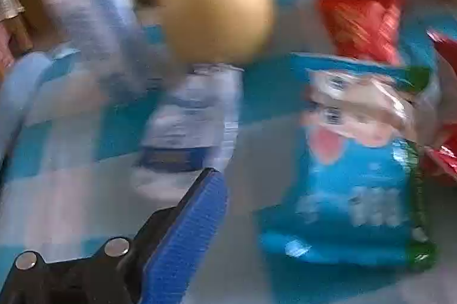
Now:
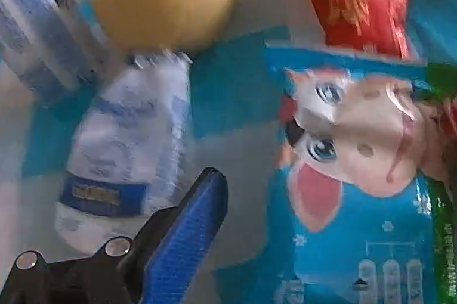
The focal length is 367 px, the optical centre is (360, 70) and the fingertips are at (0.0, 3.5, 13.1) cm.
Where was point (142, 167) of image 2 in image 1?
[206, 137]
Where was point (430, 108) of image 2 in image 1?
[408, 95]
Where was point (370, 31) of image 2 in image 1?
[368, 47]
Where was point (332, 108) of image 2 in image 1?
[339, 91]
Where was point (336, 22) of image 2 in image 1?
[344, 41]
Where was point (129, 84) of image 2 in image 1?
[192, 86]
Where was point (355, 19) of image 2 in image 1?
[357, 39]
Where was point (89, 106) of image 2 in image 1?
[157, 102]
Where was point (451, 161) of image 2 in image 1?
[422, 131]
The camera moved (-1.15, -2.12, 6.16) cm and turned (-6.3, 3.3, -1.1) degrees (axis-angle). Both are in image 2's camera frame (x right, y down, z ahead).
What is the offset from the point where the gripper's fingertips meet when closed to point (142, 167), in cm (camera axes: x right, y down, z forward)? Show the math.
Match in image 1: (206, 137)
Lens distortion: too large to triangulate
Depth ≈ 11.3 cm
Right of the camera ≈ -8.0 cm
Down from the camera ≈ 3.5 cm
From the fingertips = (right, down, depth) - fingertips = (-8.0, 3.5, 11.3) - (0.0, 3.5, 13.1) = (-8.0, 0.0, -1.8) cm
Between the fingers? no
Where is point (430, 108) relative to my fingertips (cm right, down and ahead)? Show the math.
Match in image 1: (408, 95)
Lens distortion: small
Without the rotation = (408, 95) rotated by (6.3, -3.3, 1.1) degrees = (386, 55)
Shift in y = 55 - 108 = -53 px
Pixels from centre = 55 - 70 = -15 px
Depth = (focal length · move down - pixels from centre · move ahead) / shift = (367 · (-2.12) - (-15) · 6.16) / (-53) = (-778.04 - (-92.4)) / (-53) = -685.64 / (-53) = 12.9 cm
Right of the camera = (x - centre x) · depth / focal length = (430 - 360) · 12.9 / 367 = 2.5 cm
Down from the camera = (y - centre y) · depth / focal length = (108 - 70) · 12.9 / 367 = 1.3 cm
From the fingertips = (right, down, depth) - fingertips = (2.5, 1.3, 12.9) - (0.0, 3.5, 13.1) = (2.5, -2.2, -0.2) cm
Between the fingers? no
